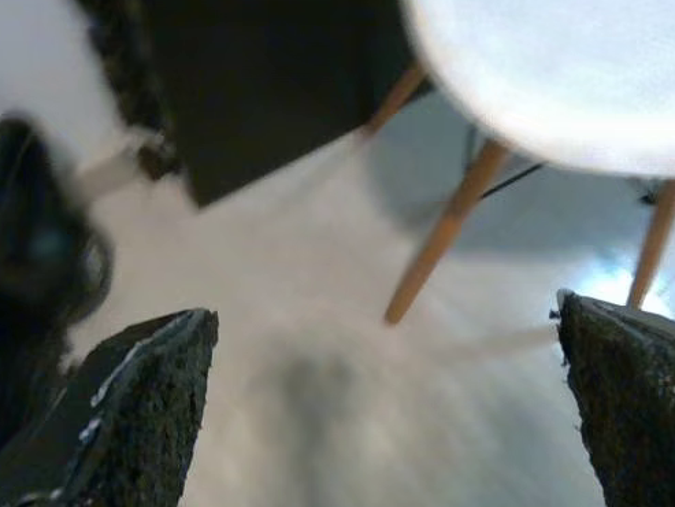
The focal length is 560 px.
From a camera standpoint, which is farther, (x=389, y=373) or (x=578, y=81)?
(x=389, y=373)

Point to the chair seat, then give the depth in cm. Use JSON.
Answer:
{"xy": [578, 50], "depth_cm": 43.9}

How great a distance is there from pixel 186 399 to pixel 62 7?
2.138 ft

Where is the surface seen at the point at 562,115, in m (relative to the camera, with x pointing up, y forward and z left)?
(0.098, 0.398, -0.159)

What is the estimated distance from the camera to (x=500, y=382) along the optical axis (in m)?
0.742

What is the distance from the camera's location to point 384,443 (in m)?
0.689

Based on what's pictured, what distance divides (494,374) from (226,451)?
0.364 meters

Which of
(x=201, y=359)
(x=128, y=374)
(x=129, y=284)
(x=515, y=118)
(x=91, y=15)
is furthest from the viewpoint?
(x=129, y=284)

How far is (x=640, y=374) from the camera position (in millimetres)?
76

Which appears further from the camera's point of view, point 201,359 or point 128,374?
point 201,359

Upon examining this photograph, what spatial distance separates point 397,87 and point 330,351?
0.426 m

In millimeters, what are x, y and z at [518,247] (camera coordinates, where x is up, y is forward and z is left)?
(9, 856, -277)

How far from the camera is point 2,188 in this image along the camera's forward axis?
1.880 ft

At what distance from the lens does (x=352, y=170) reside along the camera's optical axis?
90.8cm

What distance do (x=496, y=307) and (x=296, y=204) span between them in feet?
1.111

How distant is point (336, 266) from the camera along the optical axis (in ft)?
2.701

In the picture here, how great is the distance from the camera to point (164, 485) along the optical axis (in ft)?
0.270

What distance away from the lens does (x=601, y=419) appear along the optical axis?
8.8cm
